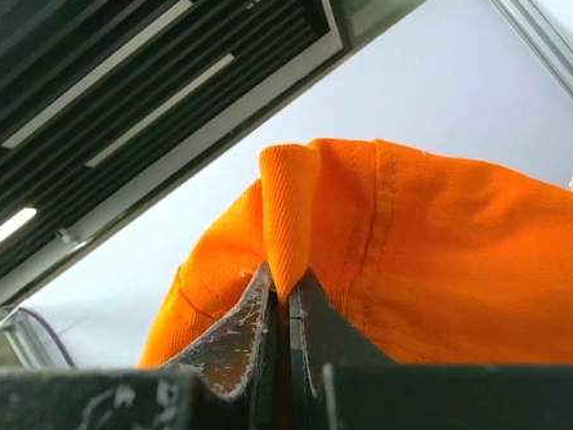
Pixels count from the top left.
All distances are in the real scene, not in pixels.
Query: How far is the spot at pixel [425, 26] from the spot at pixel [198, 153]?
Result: About 3.01 metres
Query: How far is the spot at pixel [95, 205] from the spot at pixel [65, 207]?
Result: About 0.32 metres
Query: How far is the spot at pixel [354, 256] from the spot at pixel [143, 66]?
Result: About 2.58 metres
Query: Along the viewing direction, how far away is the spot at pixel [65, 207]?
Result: About 3.47 metres
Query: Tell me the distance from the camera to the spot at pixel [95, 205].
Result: About 3.77 metres
